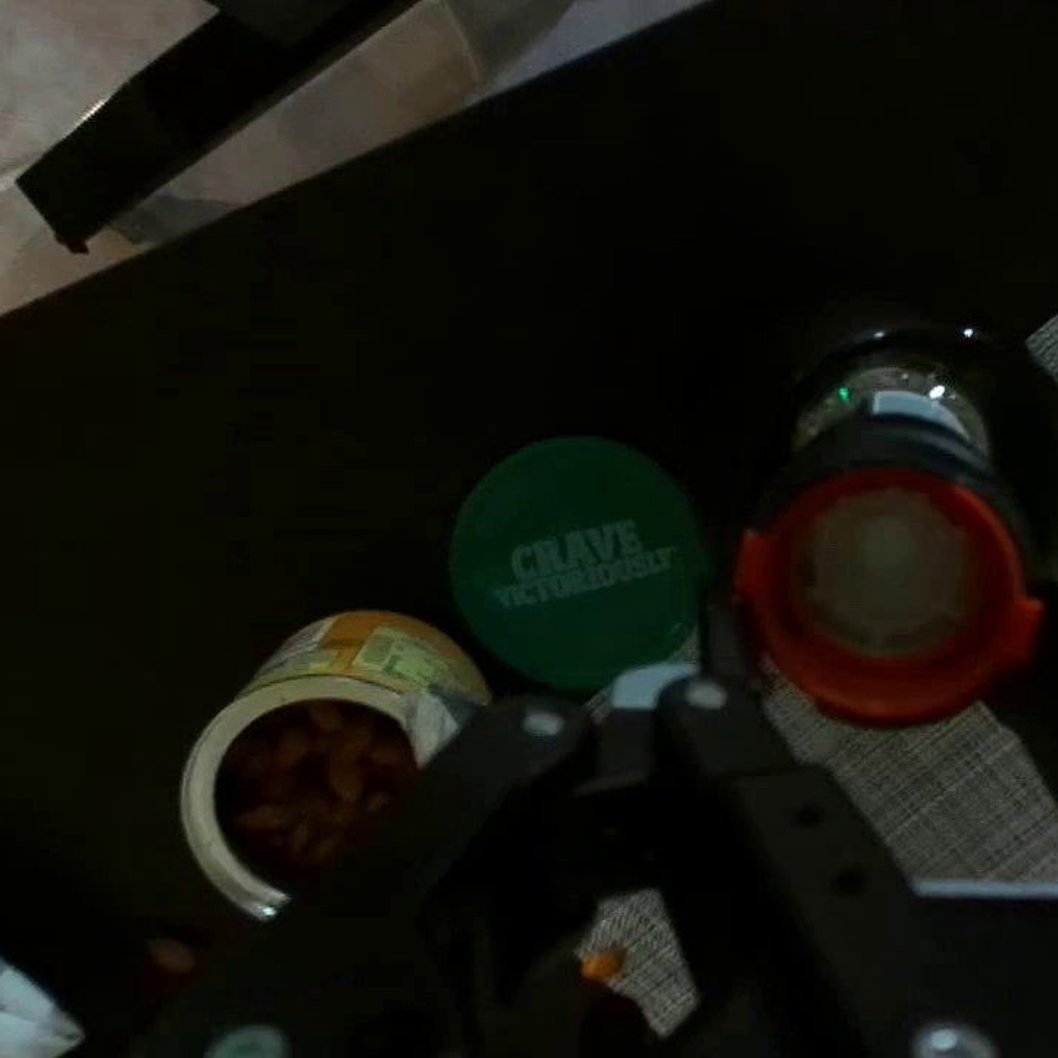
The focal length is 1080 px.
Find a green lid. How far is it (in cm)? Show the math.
Pixel: (578, 565)
Edges: (460, 614), (692, 510)
Size in pixels = √((692 − 460)² + (614 − 510)²) = 254 px
True size ≈ 8.9 cm
Depth = focal length × true size / size in pixels = 1080 × 8.9 / 254 = 37.8 cm
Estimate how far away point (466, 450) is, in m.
0.365
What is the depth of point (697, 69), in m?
0.334
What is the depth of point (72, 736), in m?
0.386
